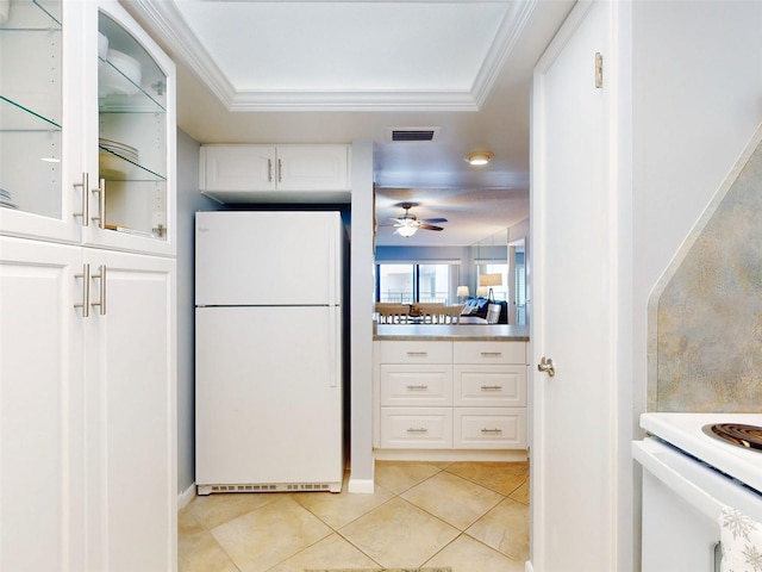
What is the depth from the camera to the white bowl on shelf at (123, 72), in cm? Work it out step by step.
Edges: (116, 50), (116, 94)
Physical size across the line of sight: about 14.6 cm
Size in the image = 94 - 50 = 44 px
Focal length: about 390 px
Distance = focal length * physical size / size in the image = 390 * 14.6 / 44 = 129.4 cm
